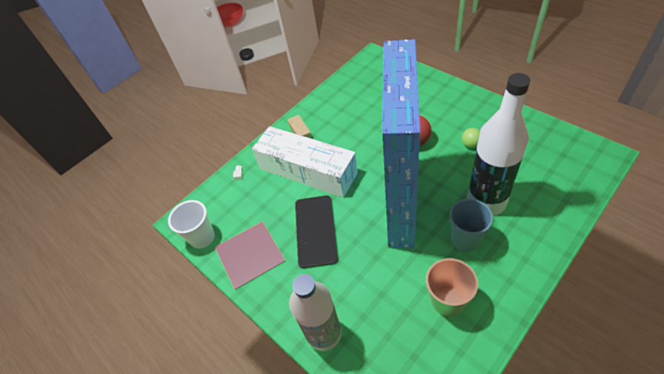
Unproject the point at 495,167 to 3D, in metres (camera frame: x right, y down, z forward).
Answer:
(0.273, -0.033, 0.730)

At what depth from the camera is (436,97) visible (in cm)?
105.6

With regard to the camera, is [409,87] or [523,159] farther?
[523,159]

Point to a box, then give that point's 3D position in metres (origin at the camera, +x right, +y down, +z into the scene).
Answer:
[306, 161], at (-0.052, -0.052, 0.894)

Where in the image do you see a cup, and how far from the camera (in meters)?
(470, 221), 0.812 meters

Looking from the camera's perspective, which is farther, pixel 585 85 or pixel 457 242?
pixel 585 85

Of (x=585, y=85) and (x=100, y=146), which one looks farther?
(x=100, y=146)

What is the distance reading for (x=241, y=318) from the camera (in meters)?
1.650

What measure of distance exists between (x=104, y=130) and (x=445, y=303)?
2163 millimetres

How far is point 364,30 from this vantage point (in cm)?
264.6

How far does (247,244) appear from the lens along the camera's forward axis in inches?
34.27

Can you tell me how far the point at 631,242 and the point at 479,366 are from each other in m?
1.302

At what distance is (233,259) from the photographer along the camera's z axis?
0.854 m

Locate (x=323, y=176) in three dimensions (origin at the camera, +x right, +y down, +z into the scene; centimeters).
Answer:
(-1.7, -2.2, 88.2)

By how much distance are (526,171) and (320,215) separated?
0.431m

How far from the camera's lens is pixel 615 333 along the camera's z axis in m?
1.454

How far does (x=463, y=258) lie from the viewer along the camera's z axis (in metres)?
0.798

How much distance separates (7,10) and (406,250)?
6.157ft

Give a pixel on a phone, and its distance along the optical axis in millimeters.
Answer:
(315,232), 861 millimeters

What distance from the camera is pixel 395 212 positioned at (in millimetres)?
732
